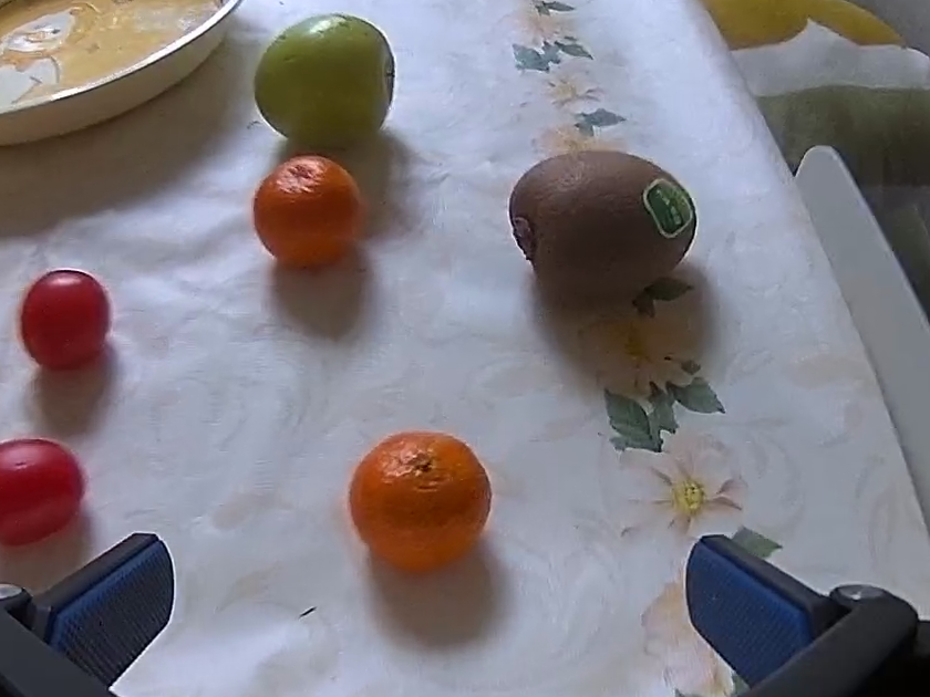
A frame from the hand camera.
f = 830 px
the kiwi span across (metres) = 0.058
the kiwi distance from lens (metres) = 0.243
